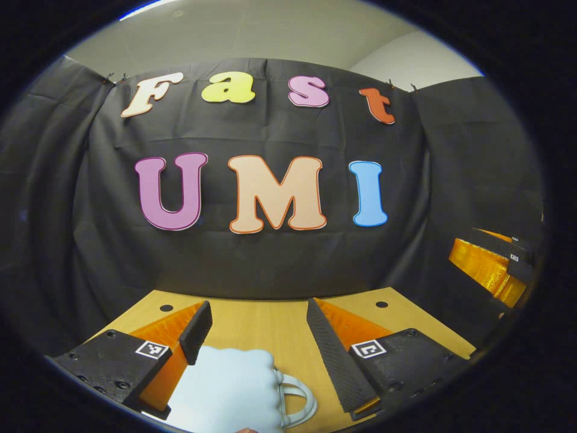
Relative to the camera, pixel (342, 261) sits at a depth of 0.729 m.
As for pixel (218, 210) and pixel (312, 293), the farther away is pixel (312, 293).
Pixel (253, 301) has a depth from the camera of 0.662 m.
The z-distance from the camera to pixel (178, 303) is 0.570 m.
